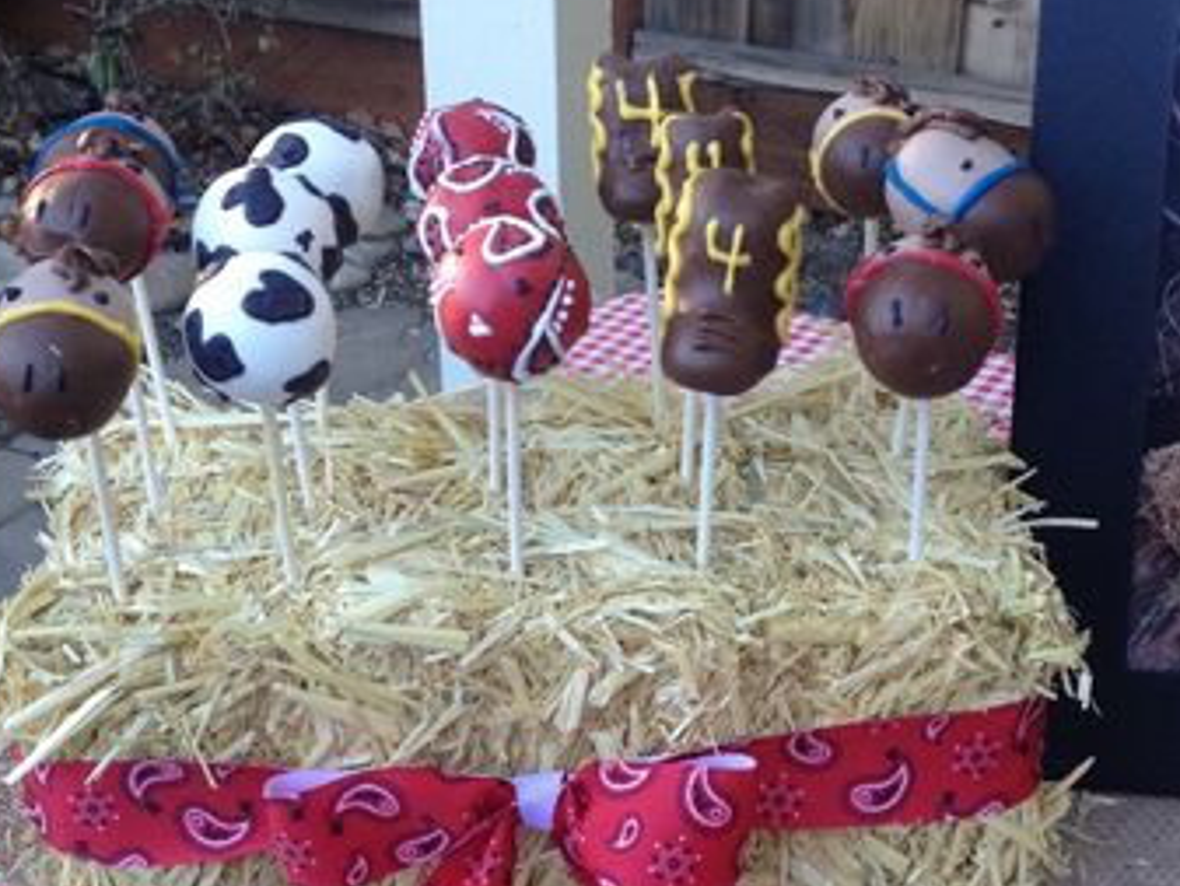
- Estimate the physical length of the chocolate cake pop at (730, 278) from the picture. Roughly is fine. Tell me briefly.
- Measured along its longest side, the chocolate cake pop at (730, 278) is about 0.06 m.
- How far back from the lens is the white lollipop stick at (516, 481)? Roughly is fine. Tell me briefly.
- The white lollipop stick at (516, 481) sits 0.87 m from the camera.
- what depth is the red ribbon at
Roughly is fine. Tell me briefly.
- The z-distance from the camera to the red ribbon is 0.86 m.
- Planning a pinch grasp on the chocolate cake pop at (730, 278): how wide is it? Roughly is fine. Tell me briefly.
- The breadth of the chocolate cake pop at (730, 278) is about 0.04 m.
